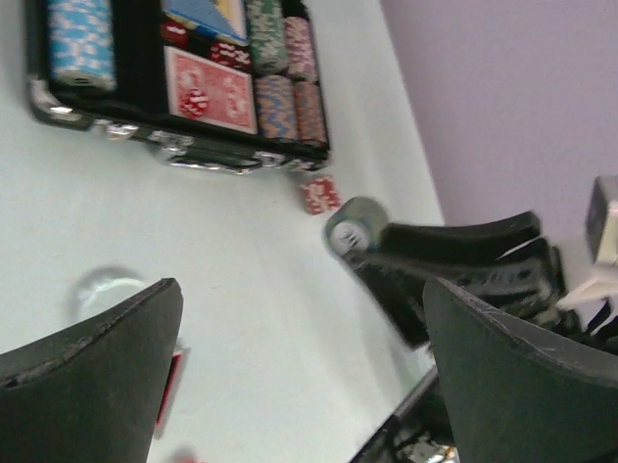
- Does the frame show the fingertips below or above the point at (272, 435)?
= Above
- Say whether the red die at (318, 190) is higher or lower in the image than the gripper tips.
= Higher
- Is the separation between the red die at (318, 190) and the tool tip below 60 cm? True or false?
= True
